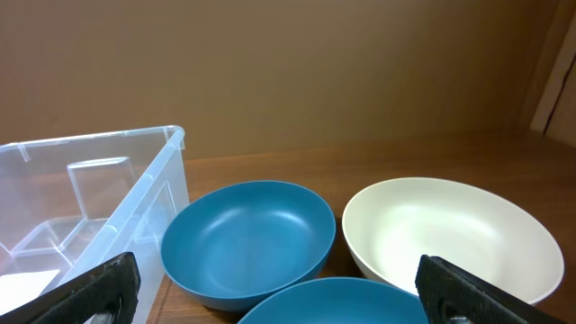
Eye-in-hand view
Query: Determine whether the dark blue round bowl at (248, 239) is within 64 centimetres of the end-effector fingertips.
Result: Yes.
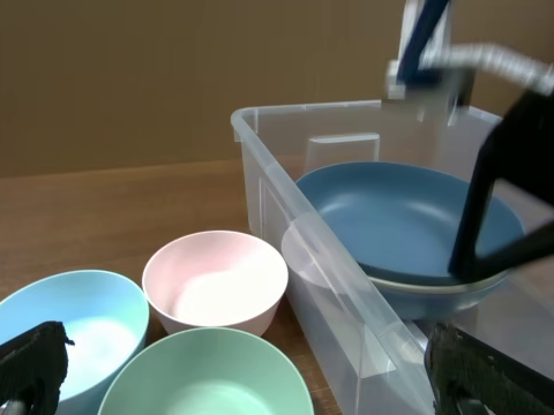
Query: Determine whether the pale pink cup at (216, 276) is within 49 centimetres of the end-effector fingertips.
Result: Yes.
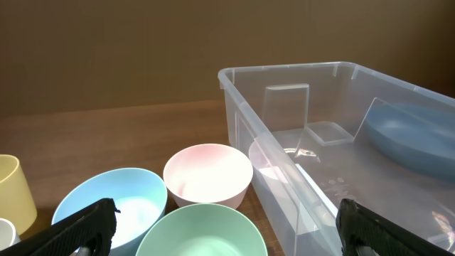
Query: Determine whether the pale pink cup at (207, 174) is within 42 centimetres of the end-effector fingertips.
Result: Yes.
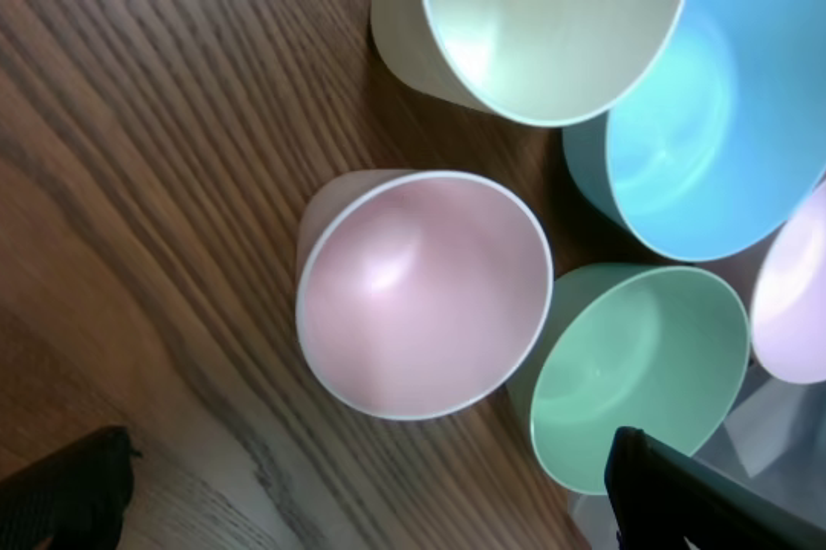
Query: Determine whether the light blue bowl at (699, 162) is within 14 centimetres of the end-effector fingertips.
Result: No.
